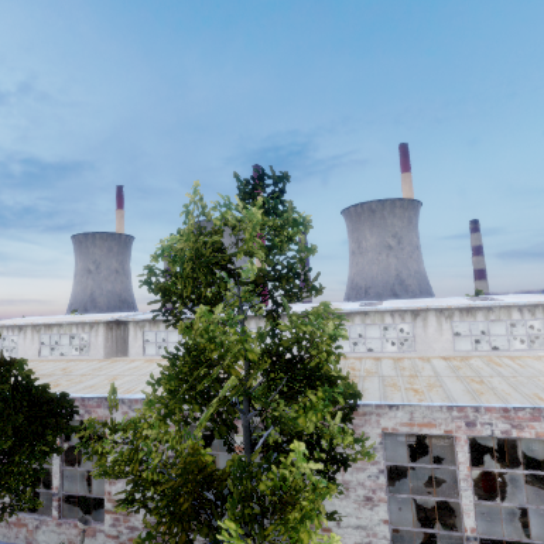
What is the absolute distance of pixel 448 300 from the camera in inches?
1484

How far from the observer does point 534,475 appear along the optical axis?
21893mm

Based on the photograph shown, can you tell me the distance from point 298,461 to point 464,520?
284 inches

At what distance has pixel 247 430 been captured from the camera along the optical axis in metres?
8.41

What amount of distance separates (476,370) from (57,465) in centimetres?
1380

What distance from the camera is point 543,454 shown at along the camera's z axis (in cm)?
2118

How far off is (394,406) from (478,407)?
6.28 ft

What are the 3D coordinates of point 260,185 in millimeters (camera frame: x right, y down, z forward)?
(-272, -1592, 8486)

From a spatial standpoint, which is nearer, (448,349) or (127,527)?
(127,527)

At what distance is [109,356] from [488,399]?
34.5 meters

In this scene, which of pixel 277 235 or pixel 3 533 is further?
pixel 3 533

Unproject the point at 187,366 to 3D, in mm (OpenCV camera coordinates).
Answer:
(-1569, 1720, 7994)

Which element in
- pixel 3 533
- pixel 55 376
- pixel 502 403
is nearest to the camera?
pixel 502 403

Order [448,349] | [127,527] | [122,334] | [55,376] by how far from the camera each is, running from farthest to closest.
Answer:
[122,334]
[448,349]
[55,376]
[127,527]

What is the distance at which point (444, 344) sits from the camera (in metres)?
33.1

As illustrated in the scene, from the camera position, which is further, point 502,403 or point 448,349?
point 448,349

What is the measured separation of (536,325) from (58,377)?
35.5 m

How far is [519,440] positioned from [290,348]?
16.0 metres

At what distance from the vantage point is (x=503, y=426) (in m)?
11.7

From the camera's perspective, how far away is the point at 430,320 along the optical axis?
33.5 meters

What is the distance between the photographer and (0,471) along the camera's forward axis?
915 cm

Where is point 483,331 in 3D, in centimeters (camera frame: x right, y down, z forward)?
(2832, 826, 6601)

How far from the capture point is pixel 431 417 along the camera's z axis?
12020 millimetres
